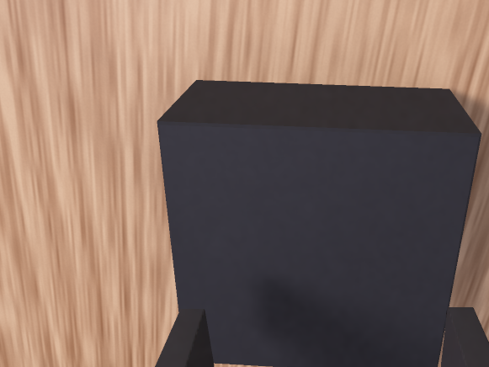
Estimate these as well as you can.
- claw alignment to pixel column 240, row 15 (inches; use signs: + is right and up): [-1, +3]
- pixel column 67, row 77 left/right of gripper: left
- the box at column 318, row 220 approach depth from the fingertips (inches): 1
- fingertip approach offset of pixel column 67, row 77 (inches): 3
